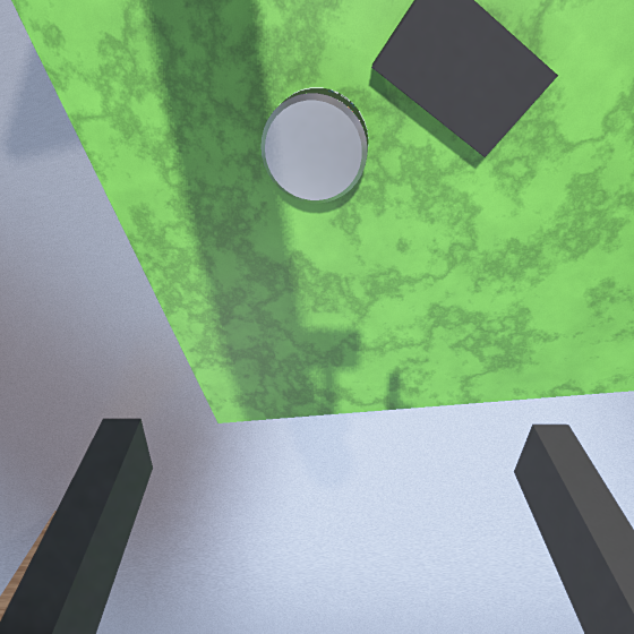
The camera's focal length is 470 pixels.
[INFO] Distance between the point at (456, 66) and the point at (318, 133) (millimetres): 108
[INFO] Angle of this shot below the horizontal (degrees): 55
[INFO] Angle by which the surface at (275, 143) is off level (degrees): 0
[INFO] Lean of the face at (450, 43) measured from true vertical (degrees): 90
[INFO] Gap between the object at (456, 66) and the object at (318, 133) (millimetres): 30
